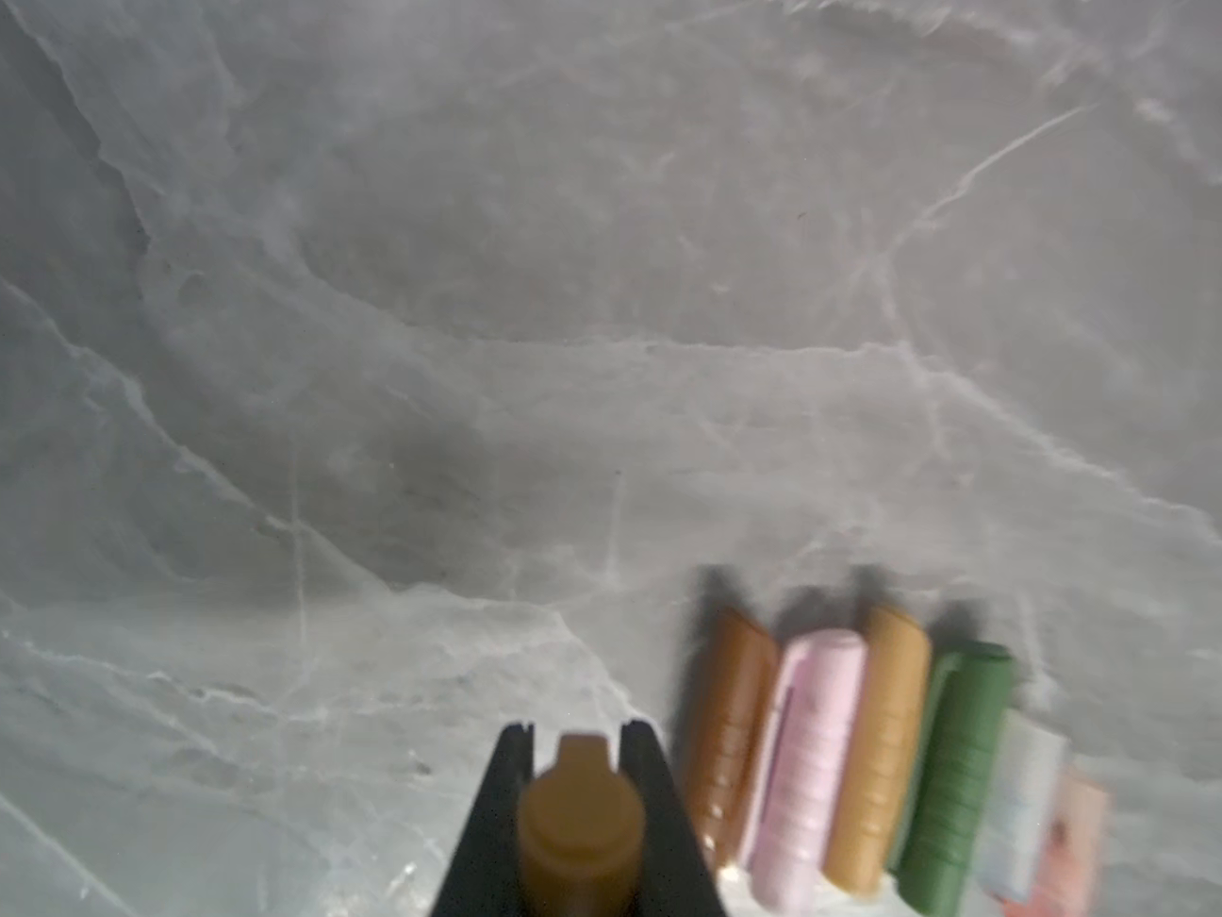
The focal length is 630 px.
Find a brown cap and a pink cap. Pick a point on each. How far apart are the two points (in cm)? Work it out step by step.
Brown cap: at (578, 807), depth ≈ 6.6 cm
Pink cap: at (823, 658), depth ≈ 14.0 cm
Offset in the image plane ≈ 5.6 cm
Depth offset = 14.0 - 6.6 = 7.4 cm
Distance = √(offset in the image plane² + depth offset²) = √(5.6² + 7.4²) = 9.3 cm
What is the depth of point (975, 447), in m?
0.157
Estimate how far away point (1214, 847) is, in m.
0.164
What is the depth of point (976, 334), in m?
0.157
